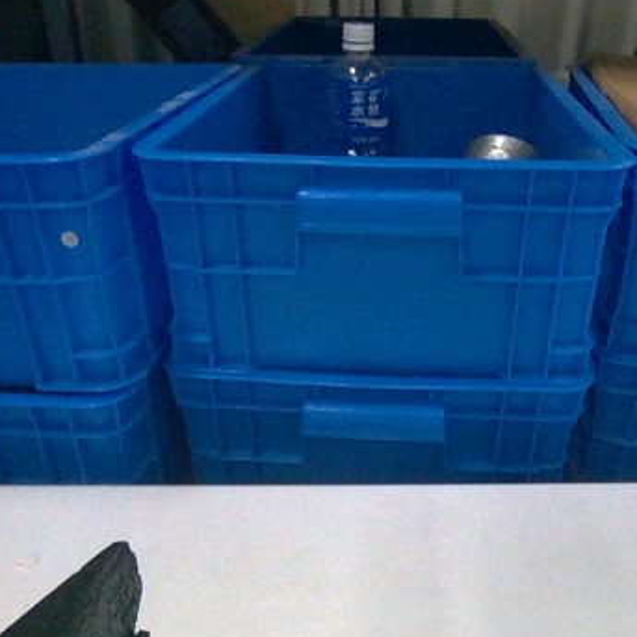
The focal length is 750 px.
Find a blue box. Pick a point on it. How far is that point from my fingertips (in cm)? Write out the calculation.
Where the fingertips would meet: at (451, 553), depth ≈ 10.0 cm
Blue box: at (426, 260), depth ≈ 48.6 cm
Ahead = object depth - fingertip depth = 48.6 - 10.0 = 38.6 cm
Right of the fingertips ≈ 1.7 cm
Down from the fingertips ≈ -10.2 cm
Total distance = √(ahead² + right² + down²) = √(38.6² + 1.7² + (-10.2)²) = 40.0 cm
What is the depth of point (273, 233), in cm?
48.1
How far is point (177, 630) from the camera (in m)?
0.405
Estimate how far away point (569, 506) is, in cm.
49.5
